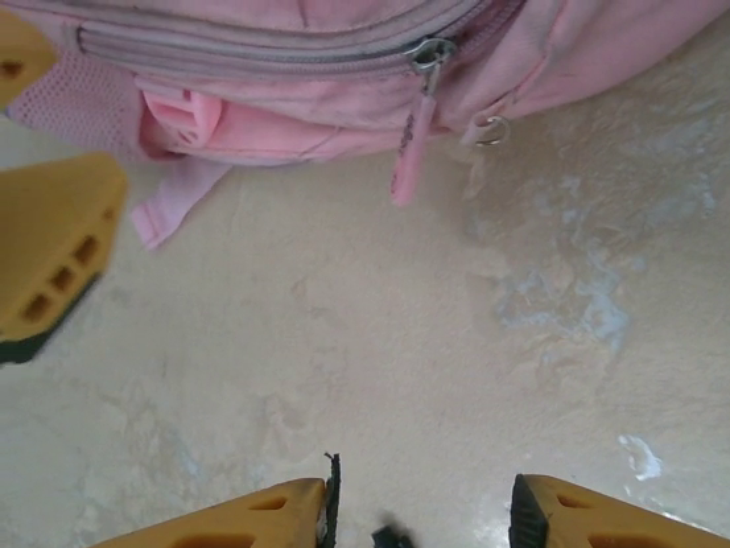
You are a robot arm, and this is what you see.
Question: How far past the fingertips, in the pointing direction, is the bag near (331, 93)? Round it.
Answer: Close to 10 cm.

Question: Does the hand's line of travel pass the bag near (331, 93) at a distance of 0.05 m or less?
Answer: No

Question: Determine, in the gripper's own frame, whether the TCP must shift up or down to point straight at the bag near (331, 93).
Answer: Move up.

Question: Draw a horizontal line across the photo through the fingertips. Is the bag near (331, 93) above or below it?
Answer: The bag near (331, 93) appears above the fingertips in the photo.

